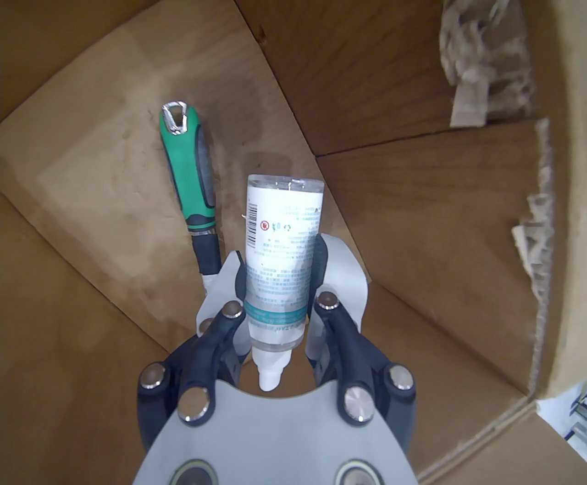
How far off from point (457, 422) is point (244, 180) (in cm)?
22.4

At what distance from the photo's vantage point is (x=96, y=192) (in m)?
0.16

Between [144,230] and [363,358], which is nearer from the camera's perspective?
[363,358]

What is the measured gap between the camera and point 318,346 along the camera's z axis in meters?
0.08

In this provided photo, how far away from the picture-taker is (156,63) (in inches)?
5.98

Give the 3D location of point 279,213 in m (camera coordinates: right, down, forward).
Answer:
(-0.007, -0.012, 0.112)

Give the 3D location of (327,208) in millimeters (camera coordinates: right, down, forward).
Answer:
(32, -29, 216)

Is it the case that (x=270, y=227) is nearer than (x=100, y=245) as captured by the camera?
Yes

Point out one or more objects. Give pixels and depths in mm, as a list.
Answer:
- white printed label [281,216]: 113 mm

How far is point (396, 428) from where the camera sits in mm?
60

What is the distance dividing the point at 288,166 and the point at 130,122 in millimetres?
126

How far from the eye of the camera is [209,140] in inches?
6.93

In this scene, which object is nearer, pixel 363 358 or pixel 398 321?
pixel 363 358

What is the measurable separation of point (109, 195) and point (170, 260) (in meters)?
0.07

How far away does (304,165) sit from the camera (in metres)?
0.20

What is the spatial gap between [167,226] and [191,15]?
0.524ft

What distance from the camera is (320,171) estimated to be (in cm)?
20.5

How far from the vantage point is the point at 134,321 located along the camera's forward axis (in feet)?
0.65
